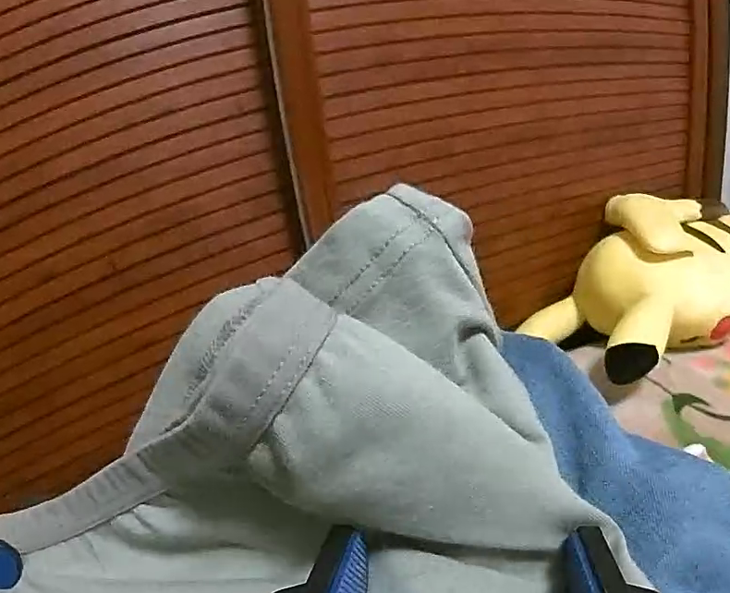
Camera distance of the point at <436, 54>, in millimeters?
=> 654mm
how far away is the wooden slatted wardrobe doors at <193, 90> from the camera in this shot
(in millimeters)
=> 593mm
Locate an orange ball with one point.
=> Orange ball not found
